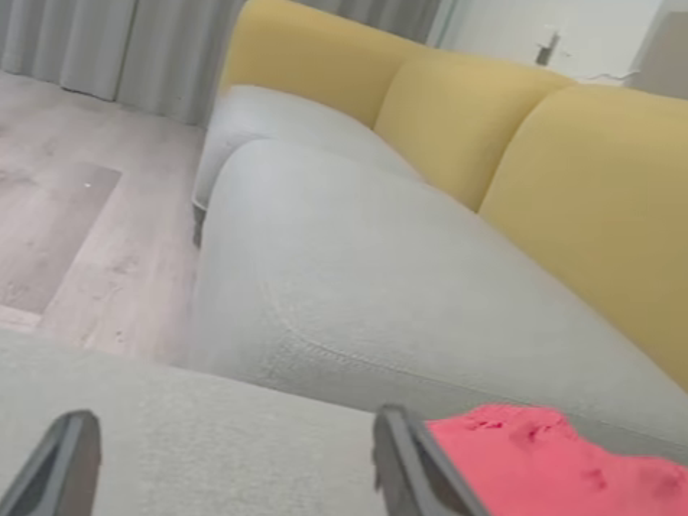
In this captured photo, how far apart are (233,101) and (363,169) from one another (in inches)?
36.36

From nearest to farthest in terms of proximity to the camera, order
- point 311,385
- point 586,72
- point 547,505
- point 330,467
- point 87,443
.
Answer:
1. point 87,443
2. point 547,505
3. point 330,467
4. point 311,385
5. point 586,72

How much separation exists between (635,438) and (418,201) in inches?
29.43

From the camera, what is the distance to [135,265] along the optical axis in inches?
63.98

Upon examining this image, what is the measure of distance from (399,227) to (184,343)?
488mm

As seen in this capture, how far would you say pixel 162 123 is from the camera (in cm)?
352.0

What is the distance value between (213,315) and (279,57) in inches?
86.12

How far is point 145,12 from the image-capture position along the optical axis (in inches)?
140.90

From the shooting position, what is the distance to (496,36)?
9.703ft

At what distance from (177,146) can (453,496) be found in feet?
10.18

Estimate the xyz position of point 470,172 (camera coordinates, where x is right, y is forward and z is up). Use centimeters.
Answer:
(30.5, 187.2, 20.3)

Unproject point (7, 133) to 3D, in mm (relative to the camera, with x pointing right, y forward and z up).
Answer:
(-1142, 2354, 433)

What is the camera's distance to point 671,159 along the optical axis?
1.19 meters

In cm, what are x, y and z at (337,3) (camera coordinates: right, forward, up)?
(-4.9, 375.7, 124.5)

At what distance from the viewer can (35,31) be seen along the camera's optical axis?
3489 millimetres

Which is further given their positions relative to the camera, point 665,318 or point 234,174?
point 234,174

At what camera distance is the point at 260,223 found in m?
1.00

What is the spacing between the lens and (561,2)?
2491mm

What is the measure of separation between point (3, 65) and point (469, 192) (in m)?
2.71

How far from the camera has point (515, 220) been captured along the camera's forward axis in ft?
5.25

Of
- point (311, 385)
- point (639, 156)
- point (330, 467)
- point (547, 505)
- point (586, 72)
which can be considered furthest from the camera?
point (586, 72)

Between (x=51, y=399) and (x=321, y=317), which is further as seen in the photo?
(x=321, y=317)

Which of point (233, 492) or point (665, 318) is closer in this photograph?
point (233, 492)
